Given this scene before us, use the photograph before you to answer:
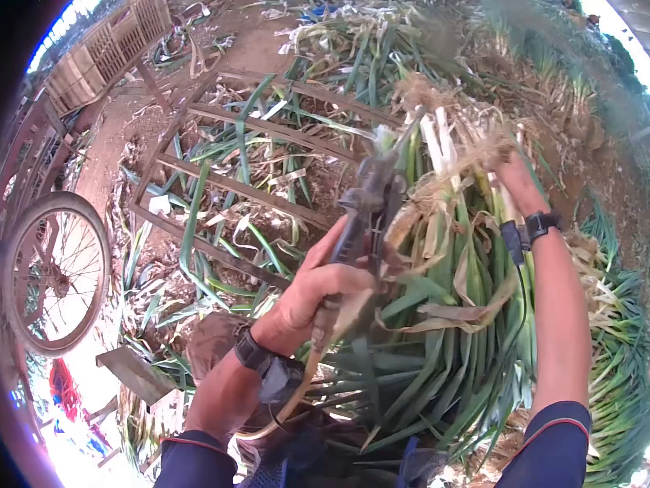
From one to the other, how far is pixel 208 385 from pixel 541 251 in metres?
0.463

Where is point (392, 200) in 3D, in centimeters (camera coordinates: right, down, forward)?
(6.6, -4.4, 24.1)

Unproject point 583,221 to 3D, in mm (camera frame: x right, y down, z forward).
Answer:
(1679, -163, 964)

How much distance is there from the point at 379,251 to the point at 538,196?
0.261 m

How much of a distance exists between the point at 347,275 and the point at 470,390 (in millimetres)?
400

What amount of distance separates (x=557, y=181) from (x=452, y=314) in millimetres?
1381

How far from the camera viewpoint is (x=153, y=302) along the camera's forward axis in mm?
857

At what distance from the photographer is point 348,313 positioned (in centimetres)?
31.6

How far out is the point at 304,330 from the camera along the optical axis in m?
0.253

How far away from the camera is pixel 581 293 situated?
0.554ft

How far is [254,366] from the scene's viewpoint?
260 millimetres

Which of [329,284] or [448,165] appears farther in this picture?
[448,165]

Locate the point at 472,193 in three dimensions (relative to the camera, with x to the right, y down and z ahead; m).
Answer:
(0.353, -0.127, 0.522)

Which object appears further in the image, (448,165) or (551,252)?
(448,165)

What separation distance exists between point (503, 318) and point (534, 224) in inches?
11.30

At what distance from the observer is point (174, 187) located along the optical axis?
0.935 meters

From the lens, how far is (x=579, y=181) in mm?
977

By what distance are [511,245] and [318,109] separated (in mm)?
905

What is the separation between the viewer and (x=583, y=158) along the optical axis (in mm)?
971

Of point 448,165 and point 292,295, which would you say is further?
point 448,165

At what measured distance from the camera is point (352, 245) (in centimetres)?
22.7
